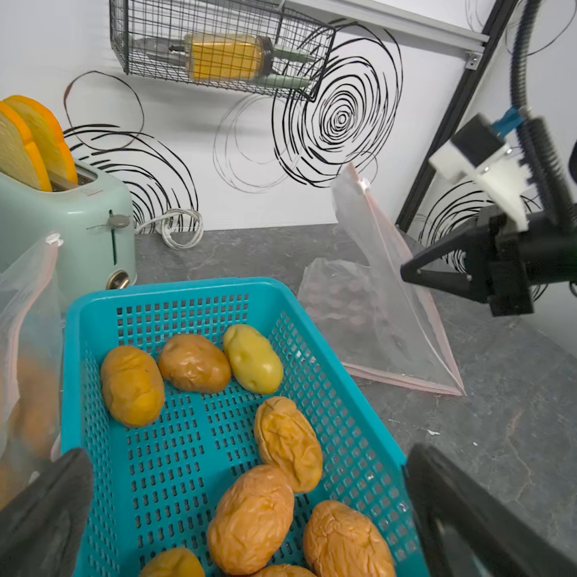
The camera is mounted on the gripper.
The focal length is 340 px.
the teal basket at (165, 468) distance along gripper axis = 16.6 centimetres.
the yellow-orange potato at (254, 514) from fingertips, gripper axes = 0.7 centimetres to the right, 20.4 centimetres down, 10.5 centimetres forward.
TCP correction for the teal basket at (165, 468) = 8.2 centimetres to the left, 23.5 centimetres down.
